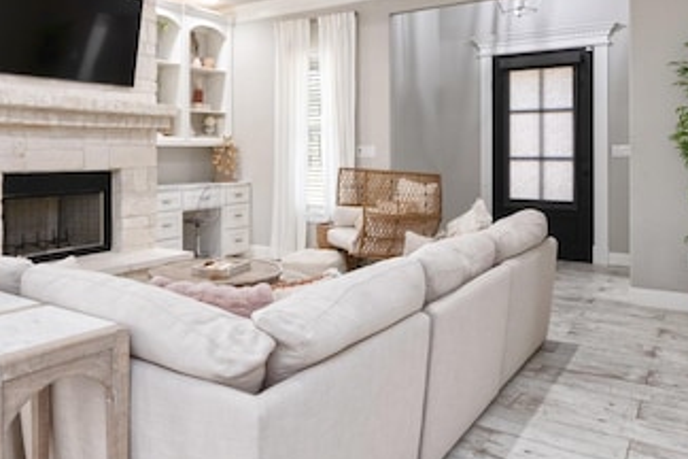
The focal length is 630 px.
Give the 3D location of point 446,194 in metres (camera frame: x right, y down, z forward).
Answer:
(1.13, -0.44, 7.52)

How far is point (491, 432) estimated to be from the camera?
2840 millimetres

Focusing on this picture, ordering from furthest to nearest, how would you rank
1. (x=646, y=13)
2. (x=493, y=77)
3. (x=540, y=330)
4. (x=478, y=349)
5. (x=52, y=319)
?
(x=493, y=77) > (x=646, y=13) > (x=540, y=330) > (x=478, y=349) > (x=52, y=319)

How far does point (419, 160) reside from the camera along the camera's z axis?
703 centimetres

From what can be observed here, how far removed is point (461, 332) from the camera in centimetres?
250

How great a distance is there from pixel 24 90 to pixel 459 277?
3.40 meters

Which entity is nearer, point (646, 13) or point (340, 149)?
point (646, 13)

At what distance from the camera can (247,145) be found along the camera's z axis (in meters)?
6.76

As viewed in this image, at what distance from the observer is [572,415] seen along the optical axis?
307cm

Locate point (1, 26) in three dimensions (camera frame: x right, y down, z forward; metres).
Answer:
(-2.36, -1.40, 3.87)

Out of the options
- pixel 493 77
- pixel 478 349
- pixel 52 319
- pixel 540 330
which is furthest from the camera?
pixel 493 77

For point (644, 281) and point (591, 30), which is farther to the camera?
point (591, 30)

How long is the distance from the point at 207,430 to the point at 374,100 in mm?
4922

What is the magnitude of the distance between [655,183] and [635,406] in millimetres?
2284

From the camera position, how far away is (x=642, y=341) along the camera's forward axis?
14.0 ft

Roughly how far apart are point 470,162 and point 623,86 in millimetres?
1680

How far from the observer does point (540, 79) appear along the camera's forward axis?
7.22 metres

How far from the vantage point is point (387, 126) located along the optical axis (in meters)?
5.96

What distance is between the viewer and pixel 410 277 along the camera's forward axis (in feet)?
7.01

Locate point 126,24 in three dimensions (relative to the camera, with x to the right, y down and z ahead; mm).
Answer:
(-1798, -1698, 4814)

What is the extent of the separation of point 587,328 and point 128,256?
338cm

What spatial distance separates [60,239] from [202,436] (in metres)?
4.02

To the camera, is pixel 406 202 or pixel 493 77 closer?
pixel 406 202
